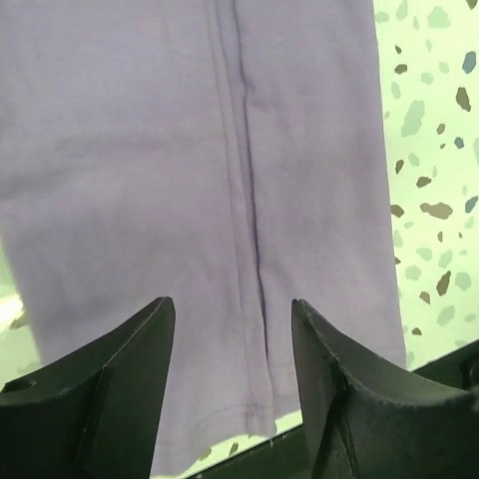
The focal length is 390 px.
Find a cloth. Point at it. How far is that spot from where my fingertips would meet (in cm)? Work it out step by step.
Where the fingertips would meet: pixel (231, 307), depth ~ 14.8 cm
Cloth: pixel (183, 150), depth ~ 22.2 cm
Ahead = object depth - fingertip depth = 22.2 - 14.8 = 7.4 cm
Right of the fingertips ~ -3.2 cm
Down from the fingertips ~ -7.7 cm
Distance = sqrt(ahead**2 + right**2 + down**2) = sqrt(7.4**2 + (-3.2)**2 + (-7.7)**2) = 11.1 cm
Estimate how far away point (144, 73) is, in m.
0.207
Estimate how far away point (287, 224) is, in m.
0.252
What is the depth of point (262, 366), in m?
0.264
